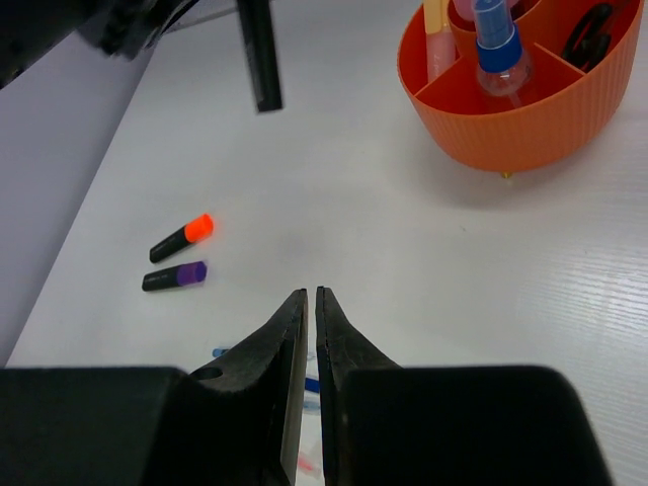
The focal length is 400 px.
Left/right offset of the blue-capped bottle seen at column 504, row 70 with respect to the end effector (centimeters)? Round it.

Just about 11 centimeters right.

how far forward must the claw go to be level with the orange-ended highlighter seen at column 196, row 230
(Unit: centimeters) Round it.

Approx. 24 centimeters.

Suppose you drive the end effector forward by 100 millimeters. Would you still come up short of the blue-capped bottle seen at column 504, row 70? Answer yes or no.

yes

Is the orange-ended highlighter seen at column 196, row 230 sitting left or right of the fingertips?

Going by the photo, left.

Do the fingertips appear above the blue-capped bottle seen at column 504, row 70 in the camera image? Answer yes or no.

No.

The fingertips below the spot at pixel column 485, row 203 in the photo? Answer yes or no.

Yes.

